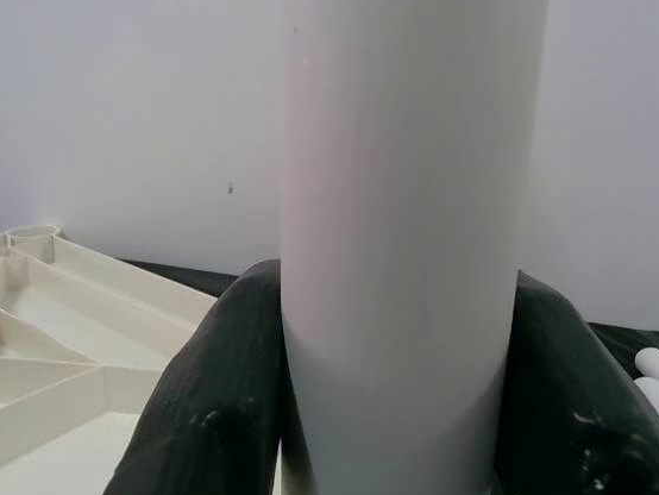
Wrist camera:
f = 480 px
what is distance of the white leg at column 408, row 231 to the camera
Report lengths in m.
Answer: 0.059
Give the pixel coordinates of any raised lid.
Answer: no raised lid visible
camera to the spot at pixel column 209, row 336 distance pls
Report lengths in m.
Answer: 0.065
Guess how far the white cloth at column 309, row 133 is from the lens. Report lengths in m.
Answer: white cloth not found
